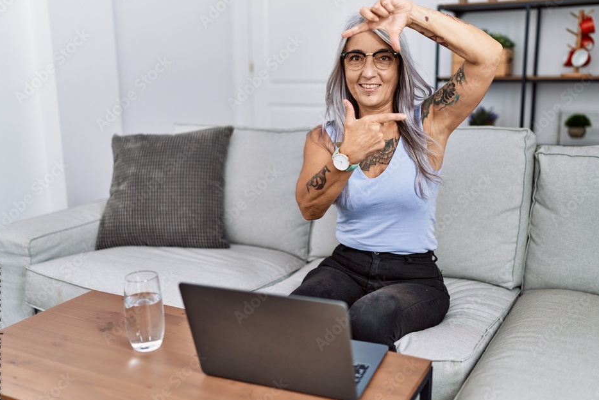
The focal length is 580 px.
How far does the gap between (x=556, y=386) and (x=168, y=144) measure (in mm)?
1616

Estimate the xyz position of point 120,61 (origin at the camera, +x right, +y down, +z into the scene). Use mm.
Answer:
(-1019, -790, 3299)

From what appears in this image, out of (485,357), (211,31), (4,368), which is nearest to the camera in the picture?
(4,368)

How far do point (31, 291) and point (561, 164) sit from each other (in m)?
1.78

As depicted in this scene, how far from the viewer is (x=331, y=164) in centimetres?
135

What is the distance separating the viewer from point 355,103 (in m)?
1.66

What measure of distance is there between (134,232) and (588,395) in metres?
1.61

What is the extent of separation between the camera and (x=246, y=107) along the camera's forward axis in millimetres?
4470

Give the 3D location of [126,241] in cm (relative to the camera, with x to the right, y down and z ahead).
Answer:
(-66, 16, 220)

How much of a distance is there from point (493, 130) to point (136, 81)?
2.30 meters

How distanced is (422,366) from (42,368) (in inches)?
28.6

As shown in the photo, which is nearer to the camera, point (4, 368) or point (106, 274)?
point (4, 368)

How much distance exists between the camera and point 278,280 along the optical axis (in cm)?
194

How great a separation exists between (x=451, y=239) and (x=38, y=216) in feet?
4.96

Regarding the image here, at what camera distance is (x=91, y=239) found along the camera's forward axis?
7.24 feet

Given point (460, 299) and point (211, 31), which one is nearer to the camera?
point (460, 299)

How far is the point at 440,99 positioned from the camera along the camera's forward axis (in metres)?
1.53

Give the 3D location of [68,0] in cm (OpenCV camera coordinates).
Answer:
(-113, -97, 284)

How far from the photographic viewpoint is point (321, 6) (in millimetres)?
4031

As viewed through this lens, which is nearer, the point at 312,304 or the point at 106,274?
the point at 312,304

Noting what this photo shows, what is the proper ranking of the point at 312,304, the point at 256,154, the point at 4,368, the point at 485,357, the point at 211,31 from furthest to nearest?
the point at 211,31 > the point at 256,154 > the point at 485,357 > the point at 4,368 > the point at 312,304

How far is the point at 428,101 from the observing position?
1575 mm

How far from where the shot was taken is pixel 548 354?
1.29 metres
